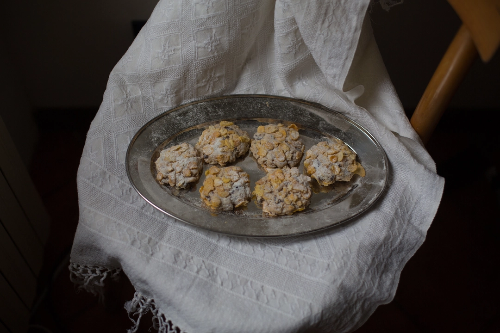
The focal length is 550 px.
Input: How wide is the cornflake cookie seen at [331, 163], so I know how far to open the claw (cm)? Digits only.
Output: 6.5
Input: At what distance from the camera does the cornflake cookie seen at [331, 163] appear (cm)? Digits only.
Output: 61.8
